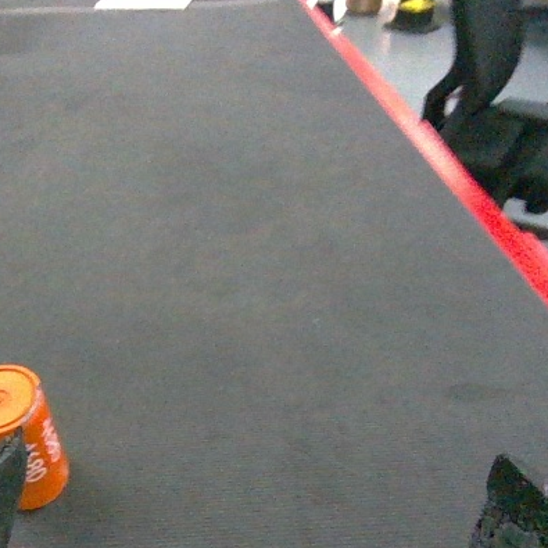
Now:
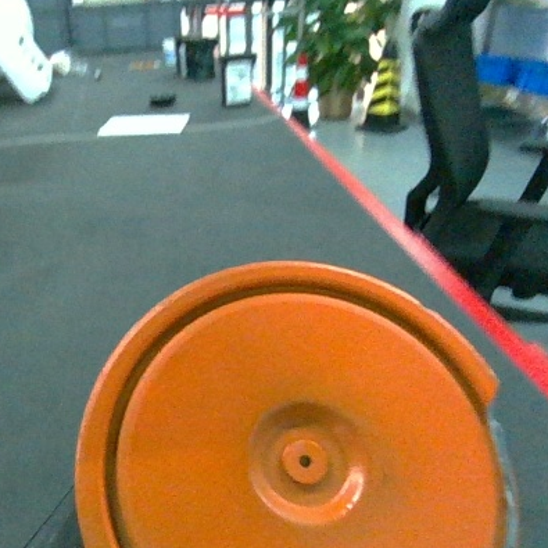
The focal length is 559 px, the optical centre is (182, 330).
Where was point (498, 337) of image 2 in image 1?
[492, 226]
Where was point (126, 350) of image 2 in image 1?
moved
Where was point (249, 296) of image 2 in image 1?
moved
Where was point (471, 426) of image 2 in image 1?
moved
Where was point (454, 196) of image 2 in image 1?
[476, 97]
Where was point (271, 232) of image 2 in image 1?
[268, 113]
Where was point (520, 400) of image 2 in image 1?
[504, 287]
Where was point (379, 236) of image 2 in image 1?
[383, 122]
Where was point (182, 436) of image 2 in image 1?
moved
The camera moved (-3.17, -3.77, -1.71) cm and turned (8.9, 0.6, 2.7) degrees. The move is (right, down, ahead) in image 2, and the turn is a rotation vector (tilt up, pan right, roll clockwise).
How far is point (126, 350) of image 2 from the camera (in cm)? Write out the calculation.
In image 1: it moved, so can't triangulate
Depth ≈ 6.7 cm
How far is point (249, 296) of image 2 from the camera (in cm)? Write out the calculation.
In image 1: it moved, so can't triangulate
Depth ≈ 6.6 cm
